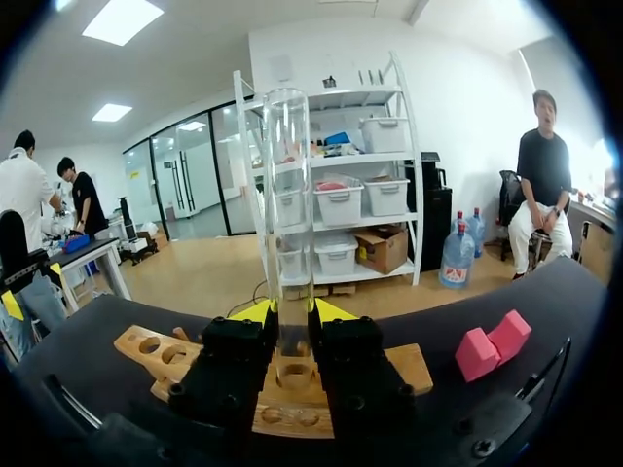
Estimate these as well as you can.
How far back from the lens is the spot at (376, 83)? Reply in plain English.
Around 1.38 meters.
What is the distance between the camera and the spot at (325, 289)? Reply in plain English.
That's 1.54 meters.
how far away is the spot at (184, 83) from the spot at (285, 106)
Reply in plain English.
The distance is about 3.75 meters.
